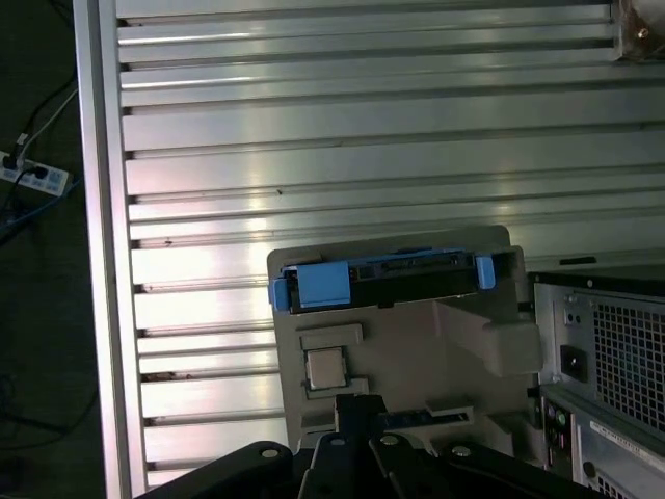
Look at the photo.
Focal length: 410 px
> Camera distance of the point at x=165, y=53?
367 mm
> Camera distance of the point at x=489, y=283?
207 mm
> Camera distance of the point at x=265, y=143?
370 mm
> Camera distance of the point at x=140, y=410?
368 mm
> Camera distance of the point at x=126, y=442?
368 mm
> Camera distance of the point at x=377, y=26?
371 mm
